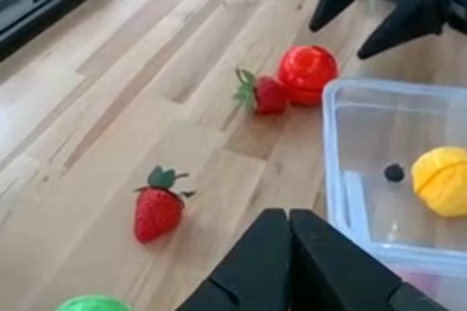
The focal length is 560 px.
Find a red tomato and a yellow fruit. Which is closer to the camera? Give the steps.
Red tomato: pixel (308, 65), depth ≈ 48.5 cm
Yellow fruit: pixel (459, 185), depth ≈ 38.2 cm
Compare the depths: 38.2 < 48.5
Closer to the camera: yellow fruit
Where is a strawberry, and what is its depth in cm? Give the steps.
Pixel: (158, 212)
Edges: (140, 242), (174, 173)
Size in pixels = √((174 − 140)² + (242 − 173)²) = 77 px
True size ≈ 5.2 cm
Depth = focal length × true size ÷ size in pixels = 560 × 5.2 ÷ 77 = 37.8 cm
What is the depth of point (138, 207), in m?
0.371
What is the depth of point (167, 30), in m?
0.599
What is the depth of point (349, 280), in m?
0.075
